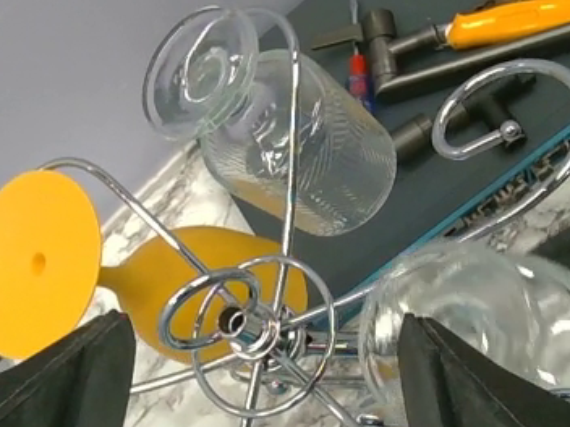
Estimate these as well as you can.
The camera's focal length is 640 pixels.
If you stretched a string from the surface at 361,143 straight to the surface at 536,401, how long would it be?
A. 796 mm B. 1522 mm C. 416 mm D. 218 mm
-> D
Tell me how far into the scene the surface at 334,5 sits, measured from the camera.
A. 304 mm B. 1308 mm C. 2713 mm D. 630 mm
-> D
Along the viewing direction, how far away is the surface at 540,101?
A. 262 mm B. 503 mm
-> B
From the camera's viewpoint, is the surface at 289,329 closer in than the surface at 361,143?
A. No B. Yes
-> B
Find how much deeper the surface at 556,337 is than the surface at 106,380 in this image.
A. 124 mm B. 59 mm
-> B
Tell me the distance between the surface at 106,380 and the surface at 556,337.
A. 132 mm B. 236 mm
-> A
